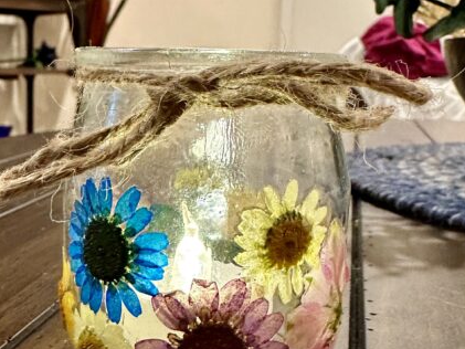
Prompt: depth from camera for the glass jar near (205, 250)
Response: About 29.0 centimetres.

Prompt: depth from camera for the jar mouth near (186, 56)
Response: About 27.9 centimetres.

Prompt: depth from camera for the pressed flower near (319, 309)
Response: About 30.1 centimetres.

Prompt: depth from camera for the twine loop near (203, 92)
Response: About 27.5 centimetres.

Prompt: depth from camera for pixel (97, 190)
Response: About 29.7 centimetres.

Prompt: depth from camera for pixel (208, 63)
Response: About 27.9 centimetres.

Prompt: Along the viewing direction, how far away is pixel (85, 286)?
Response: About 30.0 centimetres.

